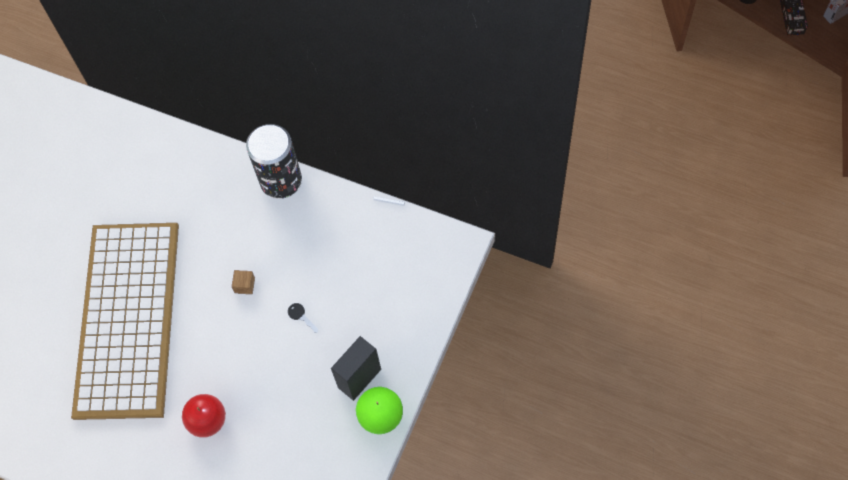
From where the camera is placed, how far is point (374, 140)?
250.9cm

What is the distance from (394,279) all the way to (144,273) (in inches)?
14.63

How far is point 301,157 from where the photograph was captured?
2.748 m

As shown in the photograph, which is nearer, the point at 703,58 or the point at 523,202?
the point at 523,202

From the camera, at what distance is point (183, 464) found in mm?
1645

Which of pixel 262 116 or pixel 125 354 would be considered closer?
pixel 125 354

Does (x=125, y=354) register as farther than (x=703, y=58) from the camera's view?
No

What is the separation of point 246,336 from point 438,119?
75.6 centimetres

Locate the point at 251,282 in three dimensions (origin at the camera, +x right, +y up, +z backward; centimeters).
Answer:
(-25.3, -6.2, -173.2)

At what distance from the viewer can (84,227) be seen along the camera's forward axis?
1803 mm

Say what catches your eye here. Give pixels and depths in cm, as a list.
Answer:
- key [300, 315]: 172.5 cm
- keyboard [126, 322]: 172.1 cm

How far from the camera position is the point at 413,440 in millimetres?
2582

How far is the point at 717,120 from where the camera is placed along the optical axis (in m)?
2.874

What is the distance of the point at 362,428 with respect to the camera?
5.430 feet

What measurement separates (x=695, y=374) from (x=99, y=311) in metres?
1.408

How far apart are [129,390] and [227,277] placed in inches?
8.59

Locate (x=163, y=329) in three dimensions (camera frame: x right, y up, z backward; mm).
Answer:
(-378, -130, -1714)

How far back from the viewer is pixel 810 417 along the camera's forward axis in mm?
2565
